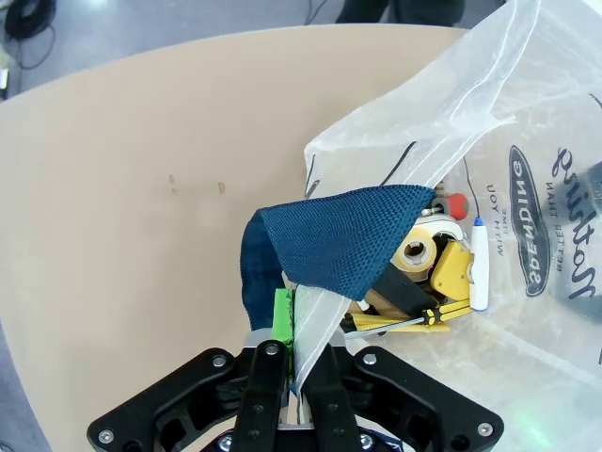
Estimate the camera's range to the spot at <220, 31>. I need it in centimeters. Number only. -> 112.9
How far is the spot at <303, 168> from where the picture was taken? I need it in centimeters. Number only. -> 38.1
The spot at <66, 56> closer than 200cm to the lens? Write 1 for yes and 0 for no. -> 1
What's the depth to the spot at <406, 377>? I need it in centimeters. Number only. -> 10.0
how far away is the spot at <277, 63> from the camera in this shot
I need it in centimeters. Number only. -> 37.3
